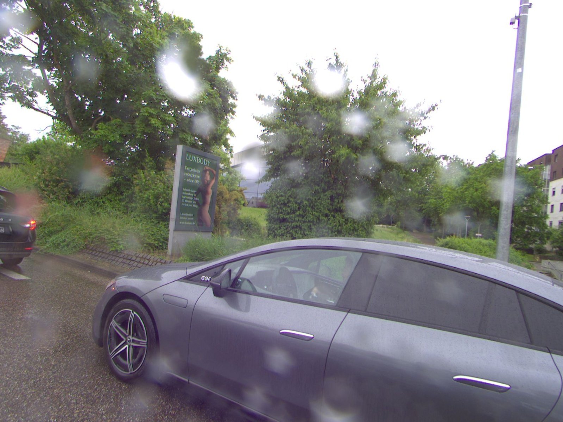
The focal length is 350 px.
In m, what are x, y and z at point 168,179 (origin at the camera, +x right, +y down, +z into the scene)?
(-3.36, -0.89, 10.20)

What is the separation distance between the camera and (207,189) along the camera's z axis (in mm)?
8868

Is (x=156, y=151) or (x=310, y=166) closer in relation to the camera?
(x=310, y=166)

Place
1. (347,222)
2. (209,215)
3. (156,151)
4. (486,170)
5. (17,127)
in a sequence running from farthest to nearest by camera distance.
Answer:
(17,127) > (486,170) > (156,151) > (209,215) > (347,222)

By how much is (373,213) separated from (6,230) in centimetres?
725

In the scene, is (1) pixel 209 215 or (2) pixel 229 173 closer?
(1) pixel 209 215

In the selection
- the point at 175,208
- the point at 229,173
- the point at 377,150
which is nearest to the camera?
the point at 377,150

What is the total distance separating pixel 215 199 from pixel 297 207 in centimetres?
274

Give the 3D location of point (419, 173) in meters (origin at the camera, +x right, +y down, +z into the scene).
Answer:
(3.08, -0.81, 7.92)

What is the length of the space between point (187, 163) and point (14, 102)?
420 inches

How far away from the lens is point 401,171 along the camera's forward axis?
294 inches

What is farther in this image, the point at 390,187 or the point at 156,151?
the point at 156,151

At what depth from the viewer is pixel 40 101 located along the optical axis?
48.5 ft

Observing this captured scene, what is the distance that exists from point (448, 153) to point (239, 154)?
55216mm

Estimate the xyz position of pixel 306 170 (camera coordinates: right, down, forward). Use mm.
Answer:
(619, -965, 8678)

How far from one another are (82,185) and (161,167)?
2943 millimetres

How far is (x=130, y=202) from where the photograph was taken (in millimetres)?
10656

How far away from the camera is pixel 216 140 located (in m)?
14.5

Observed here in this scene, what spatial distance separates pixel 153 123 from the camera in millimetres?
9693

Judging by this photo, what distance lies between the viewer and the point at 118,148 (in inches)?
429

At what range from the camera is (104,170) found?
10.5 m

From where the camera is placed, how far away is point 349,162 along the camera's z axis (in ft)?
23.5

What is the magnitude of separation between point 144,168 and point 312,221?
6.73 metres
